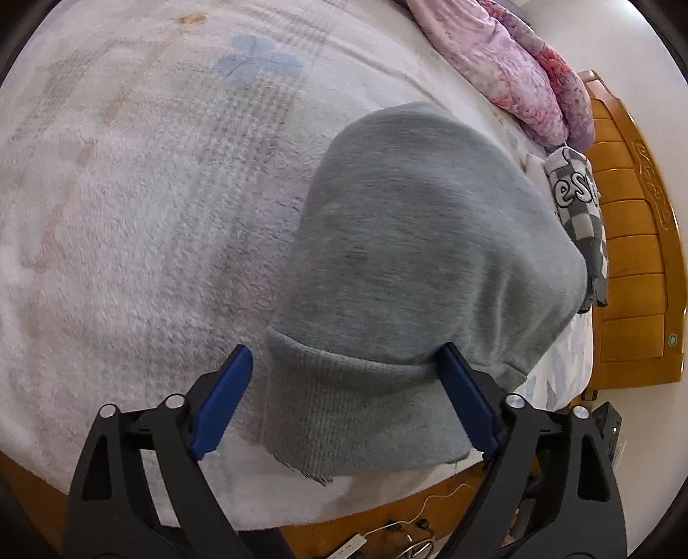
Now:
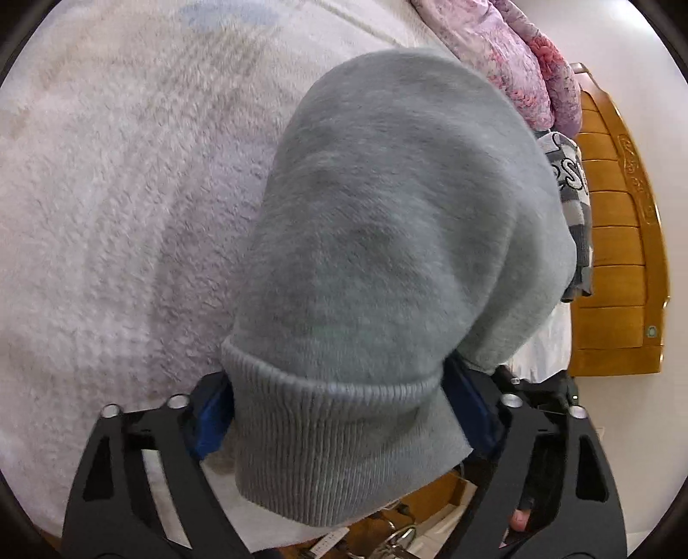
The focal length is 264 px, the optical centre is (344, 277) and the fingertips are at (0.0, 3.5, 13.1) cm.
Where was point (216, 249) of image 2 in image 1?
[265, 264]
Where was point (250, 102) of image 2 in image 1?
[287, 147]
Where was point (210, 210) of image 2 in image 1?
[261, 234]
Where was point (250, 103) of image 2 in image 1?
[287, 148]
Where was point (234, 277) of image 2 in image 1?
[278, 285]
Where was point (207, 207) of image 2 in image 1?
[258, 232]
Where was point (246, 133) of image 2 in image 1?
[285, 174]
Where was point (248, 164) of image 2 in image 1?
[288, 199]
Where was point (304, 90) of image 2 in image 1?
[329, 136]
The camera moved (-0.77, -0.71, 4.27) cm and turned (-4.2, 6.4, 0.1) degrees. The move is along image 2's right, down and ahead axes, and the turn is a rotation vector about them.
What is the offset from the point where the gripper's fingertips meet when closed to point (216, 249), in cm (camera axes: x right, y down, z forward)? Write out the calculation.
Match in image 1: (265, 264)
Lens distortion: too large to triangulate
Estimated depth ≈ 11.3 cm
Right of the camera ≈ -6.0 cm
Down from the camera ≈ -1.3 cm
From the fingertips = (right, down, depth) - fingertips = (-6.0, -1.3, 11.3) - (0.0, 3.5, 13.1) = (-6.0, -4.8, -1.8) cm
Would closing now pinch that exact spot? no
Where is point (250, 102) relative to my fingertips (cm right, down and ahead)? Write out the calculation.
Match in image 1: (287, 147)
Lens distortion: too large to triangulate
Estimated depth ≈ 12.2 cm
Right of the camera ≈ -5.5 cm
Down from the camera ≈ -10.3 cm
From the fingertips = (right, down, depth) - fingertips = (-5.5, -10.3, 12.2) - (0.0, 3.5, 13.1) = (-5.5, -13.8, -0.9) cm
Would closing now pinch that exact spot? no
